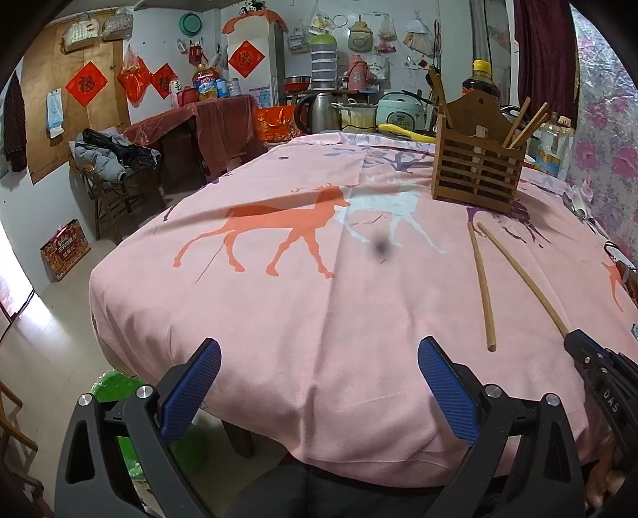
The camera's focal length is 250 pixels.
What's the range from the camera to the spot at (230,466)? It's about 0.490 m away.
Tell me the distance between the wooden slatted utensil holder at (477,169) and the spot at (476,226). They're about 0.098 m apart.
Let me know the depth of the wooden slatted utensil holder at (477,169). Approximately 0.297 m.
Range to the spot at (476,226)? Roughly 0.283 m.
Which of the spot at (493,183) and the spot at (350,245) is the camera farther from? The more distant is the spot at (493,183).
